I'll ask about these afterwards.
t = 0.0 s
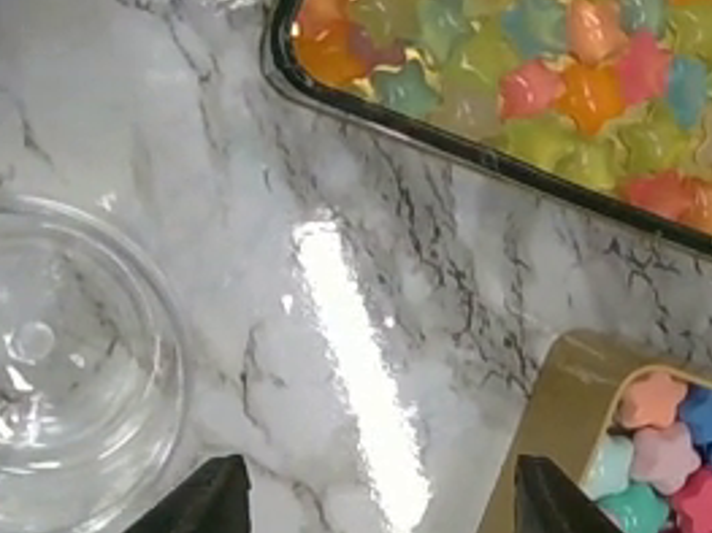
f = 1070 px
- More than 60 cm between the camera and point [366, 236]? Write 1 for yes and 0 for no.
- 0
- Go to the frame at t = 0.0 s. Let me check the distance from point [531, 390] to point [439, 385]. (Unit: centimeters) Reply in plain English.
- roughly 3.0 cm
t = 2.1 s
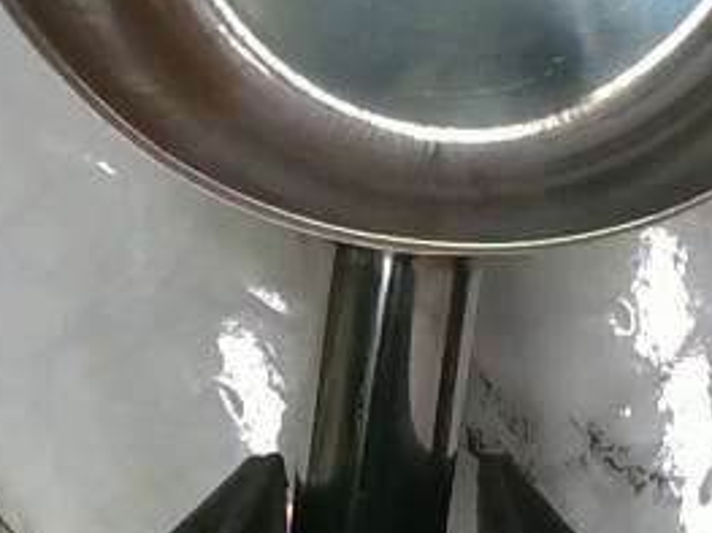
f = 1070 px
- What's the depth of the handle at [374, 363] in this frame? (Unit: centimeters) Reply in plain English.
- Looks like 13.2 cm.
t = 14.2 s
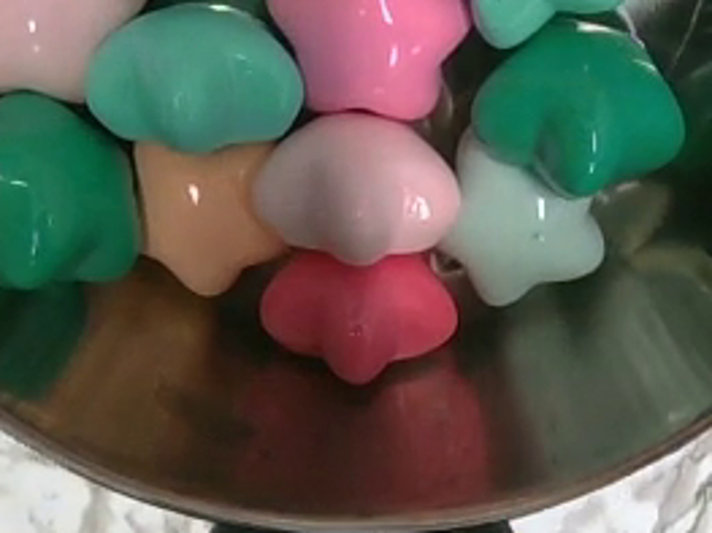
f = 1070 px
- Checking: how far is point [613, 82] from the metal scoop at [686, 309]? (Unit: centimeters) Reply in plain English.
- Looks like 2.7 cm.
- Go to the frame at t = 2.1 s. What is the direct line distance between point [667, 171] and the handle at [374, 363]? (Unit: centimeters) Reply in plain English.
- That's roughly 4.3 cm.
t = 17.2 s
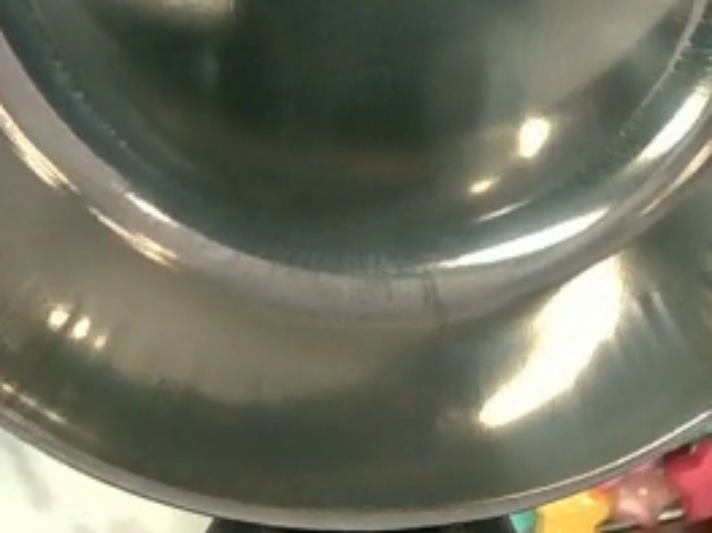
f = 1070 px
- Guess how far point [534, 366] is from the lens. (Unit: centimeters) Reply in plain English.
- Depth: 11.5 cm.
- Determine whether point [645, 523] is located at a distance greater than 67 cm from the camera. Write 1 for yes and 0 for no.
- 0
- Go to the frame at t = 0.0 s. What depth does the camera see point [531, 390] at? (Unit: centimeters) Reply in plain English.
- Roughly 32.9 cm.
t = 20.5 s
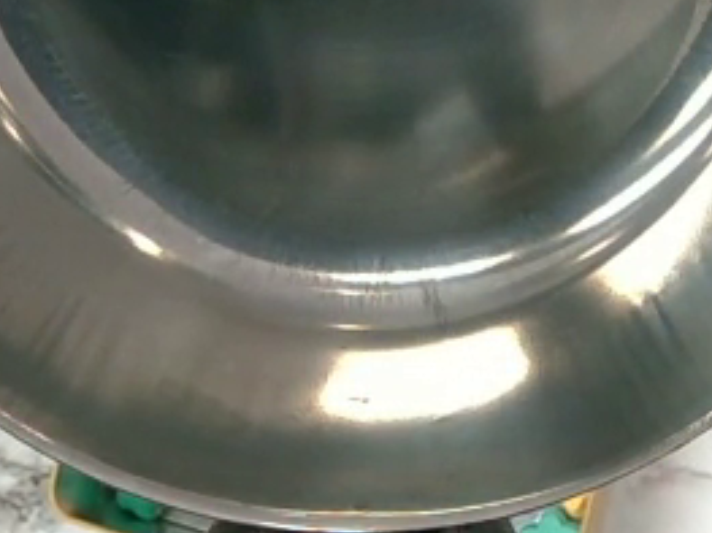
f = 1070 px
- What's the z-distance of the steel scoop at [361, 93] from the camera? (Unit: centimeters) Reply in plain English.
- It's roughly 12.8 cm from the lens.
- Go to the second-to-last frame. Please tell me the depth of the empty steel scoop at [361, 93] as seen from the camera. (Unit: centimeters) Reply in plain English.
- Estimated at 12.3 cm.
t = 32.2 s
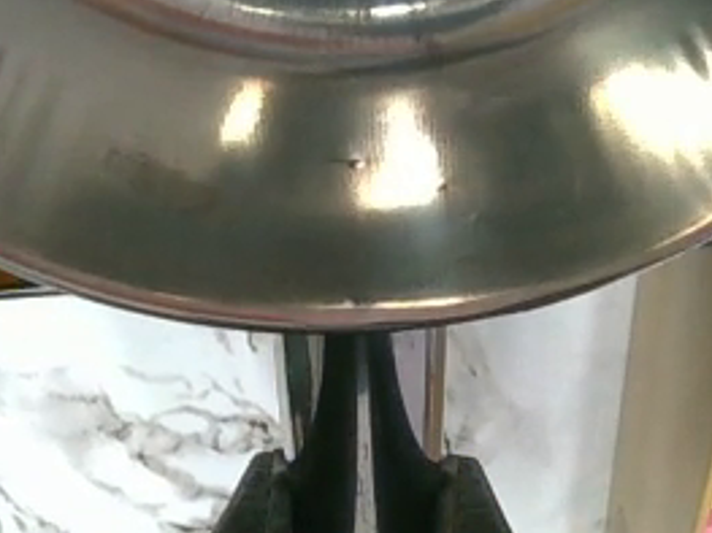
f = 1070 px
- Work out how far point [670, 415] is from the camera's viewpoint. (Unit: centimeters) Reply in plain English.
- The camera is 17.0 cm from point [670, 415].
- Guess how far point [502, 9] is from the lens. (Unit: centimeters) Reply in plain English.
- It's 12.1 cm away.
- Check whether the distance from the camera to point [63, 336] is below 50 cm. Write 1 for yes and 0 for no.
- 1
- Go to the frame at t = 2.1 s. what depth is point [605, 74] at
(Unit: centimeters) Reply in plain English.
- Looks like 15.0 cm.
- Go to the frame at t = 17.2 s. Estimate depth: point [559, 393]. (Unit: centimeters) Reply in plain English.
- Around 11.2 cm.
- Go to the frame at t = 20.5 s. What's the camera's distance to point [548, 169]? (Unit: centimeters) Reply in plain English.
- I'd estimate 12.7 cm.
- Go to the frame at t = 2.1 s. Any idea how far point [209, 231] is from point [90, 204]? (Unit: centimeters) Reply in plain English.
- Roughly 1.8 cm in a straight line.
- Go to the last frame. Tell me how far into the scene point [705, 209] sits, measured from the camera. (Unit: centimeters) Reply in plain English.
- Close to 10.6 cm.
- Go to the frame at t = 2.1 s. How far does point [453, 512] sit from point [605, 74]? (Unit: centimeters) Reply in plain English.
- approx 7.1 cm
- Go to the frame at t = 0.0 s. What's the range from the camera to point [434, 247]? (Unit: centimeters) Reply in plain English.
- Estimated at 31.7 cm.
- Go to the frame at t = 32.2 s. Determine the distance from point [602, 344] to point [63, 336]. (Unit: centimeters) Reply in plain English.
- Just about 10.0 cm.
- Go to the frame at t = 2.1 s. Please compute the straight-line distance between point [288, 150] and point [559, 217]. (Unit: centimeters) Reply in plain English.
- approx 3.8 cm
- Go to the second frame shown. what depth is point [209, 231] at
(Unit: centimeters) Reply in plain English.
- Somewhere near 16.2 cm.
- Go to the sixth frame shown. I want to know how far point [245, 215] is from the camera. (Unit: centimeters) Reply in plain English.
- Close to 10.8 cm.
